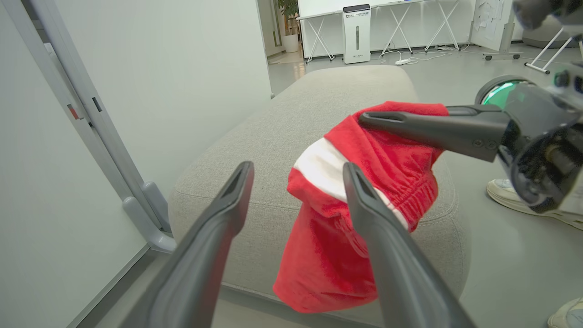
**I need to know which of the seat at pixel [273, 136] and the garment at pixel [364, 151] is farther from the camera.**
seat

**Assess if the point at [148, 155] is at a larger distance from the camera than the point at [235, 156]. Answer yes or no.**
yes

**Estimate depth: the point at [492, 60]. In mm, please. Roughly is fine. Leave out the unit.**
2067

